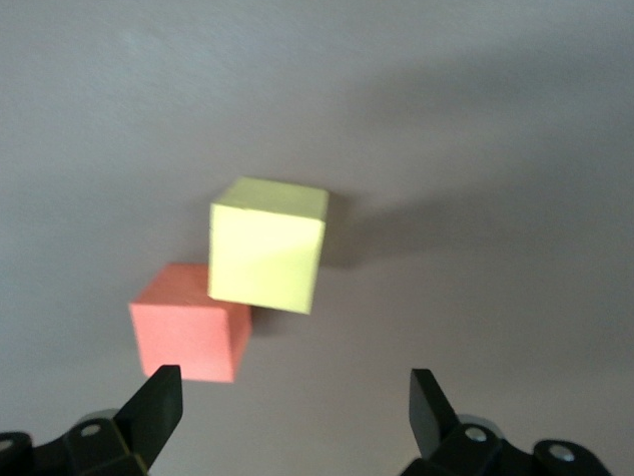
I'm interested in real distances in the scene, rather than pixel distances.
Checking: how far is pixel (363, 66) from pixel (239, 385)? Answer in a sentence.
Pixel (363, 66) and pixel (239, 385) are 10.8 inches apart.
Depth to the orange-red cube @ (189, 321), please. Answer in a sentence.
The distance between the lens and the orange-red cube @ (189, 321) is 9.7 inches.
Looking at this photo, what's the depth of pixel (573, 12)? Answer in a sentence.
In camera coordinates, pixel (573, 12) has a depth of 8.6 inches.
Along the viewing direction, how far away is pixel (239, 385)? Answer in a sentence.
The distance from the camera to pixel (239, 385) is 13.4 inches.
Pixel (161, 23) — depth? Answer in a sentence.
The camera's distance to pixel (161, 23) comes out to 9.1 inches.
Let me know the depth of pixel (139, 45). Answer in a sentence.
Pixel (139, 45) is at a depth of 9.4 inches.
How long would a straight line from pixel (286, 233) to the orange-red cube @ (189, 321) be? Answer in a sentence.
Measured in 3D, the distance from pixel (286, 233) to the orange-red cube @ (189, 321) is 3.6 inches.
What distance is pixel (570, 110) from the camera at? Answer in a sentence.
In camera coordinates, pixel (570, 110) has a depth of 9.4 inches.
